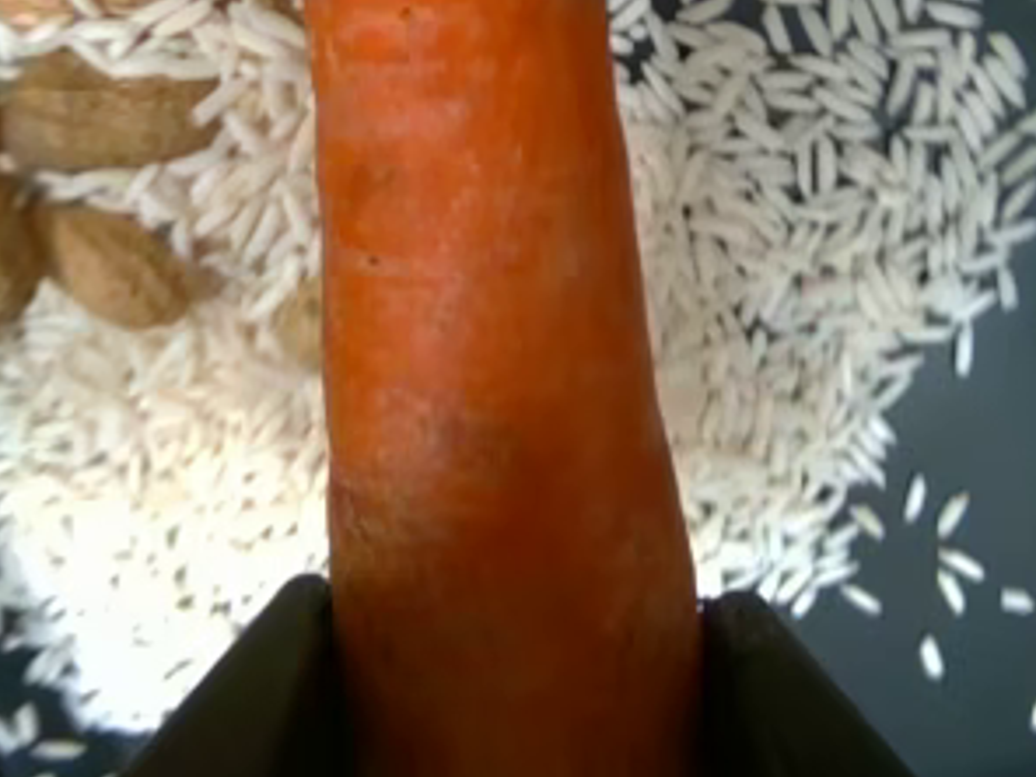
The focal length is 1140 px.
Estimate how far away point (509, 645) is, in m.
0.079
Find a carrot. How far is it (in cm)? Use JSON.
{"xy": [516, 621], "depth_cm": 7.9}
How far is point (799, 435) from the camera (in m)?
0.144
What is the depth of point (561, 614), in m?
0.079
